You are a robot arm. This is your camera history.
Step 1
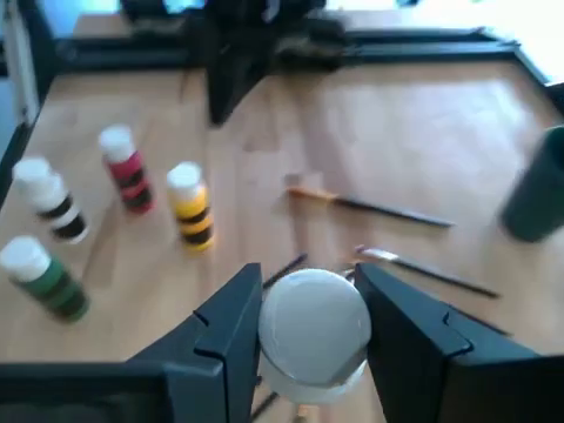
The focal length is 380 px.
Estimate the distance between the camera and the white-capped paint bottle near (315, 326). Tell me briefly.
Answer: 8.9 cm from the camera.
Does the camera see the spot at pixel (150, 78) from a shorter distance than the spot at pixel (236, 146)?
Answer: nope
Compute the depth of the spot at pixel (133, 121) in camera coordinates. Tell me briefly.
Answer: 50.1 cm.
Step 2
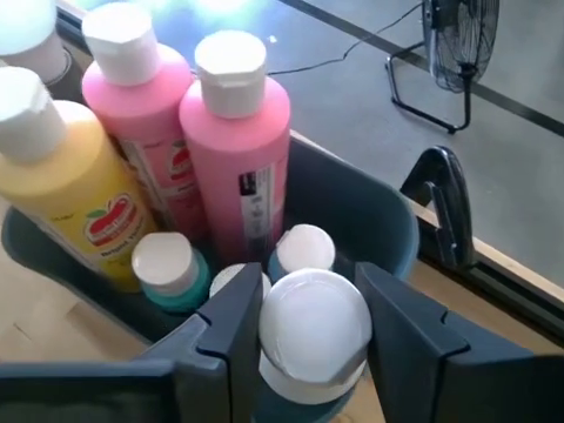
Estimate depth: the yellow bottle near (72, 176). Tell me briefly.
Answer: 15.0 cm from the camera.
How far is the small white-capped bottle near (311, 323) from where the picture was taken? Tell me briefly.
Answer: 8.9 cm.
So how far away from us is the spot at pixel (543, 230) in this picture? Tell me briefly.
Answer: It's about 127.1 cm away.
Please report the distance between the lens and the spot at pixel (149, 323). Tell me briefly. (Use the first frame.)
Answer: Roughly 34.3 cm from the viewpoint.
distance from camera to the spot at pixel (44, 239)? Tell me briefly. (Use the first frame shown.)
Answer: Roughly 38.9 cm.
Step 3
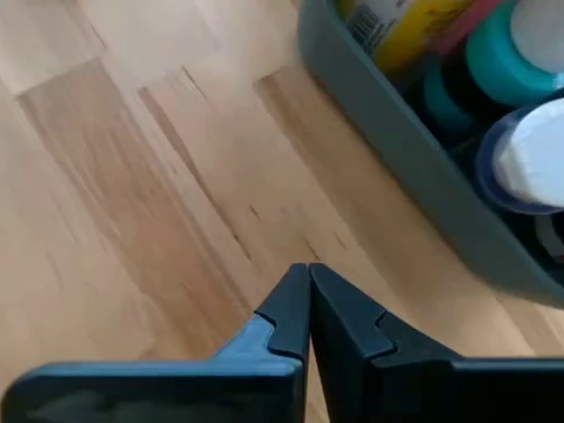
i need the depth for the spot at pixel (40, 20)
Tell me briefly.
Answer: Close to 16.3 cm.
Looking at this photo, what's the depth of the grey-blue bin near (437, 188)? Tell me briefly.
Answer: I'd say 15.6 cm.
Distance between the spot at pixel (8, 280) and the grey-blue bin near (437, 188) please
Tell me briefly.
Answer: Best guess: 17.3 cm.
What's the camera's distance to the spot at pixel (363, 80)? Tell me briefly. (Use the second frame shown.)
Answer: About 156.5 cm from the camera.
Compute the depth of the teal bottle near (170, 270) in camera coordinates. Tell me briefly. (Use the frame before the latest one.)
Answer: Maybe 16.9 cm.
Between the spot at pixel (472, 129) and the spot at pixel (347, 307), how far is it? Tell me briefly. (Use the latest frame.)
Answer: About 10.3 cm, straight-line.
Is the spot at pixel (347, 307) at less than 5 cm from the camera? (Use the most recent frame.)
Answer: nope
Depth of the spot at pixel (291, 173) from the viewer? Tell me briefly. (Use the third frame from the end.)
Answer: Estimated at 45.8 cm.
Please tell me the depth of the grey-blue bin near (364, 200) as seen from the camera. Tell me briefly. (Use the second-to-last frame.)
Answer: That's 23.3 cm.
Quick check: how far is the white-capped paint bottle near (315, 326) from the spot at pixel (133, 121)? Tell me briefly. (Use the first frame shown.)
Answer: I'd say 48.3 cm.
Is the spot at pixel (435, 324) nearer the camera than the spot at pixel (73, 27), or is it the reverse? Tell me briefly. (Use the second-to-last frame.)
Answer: I'd say the spot at pixel (435, 324).
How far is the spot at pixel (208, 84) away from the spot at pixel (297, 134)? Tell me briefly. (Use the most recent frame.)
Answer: Somewhere around 4.7 cm.
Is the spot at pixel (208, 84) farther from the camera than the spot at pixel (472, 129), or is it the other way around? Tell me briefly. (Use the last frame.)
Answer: The spot at pixel (208, 84), it's more distant.
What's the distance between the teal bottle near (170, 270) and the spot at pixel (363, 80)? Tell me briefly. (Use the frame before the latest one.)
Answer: Somewhere around 155.5 cm.
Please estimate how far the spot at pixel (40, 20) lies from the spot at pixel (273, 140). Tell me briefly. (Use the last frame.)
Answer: approx 11.4 cm
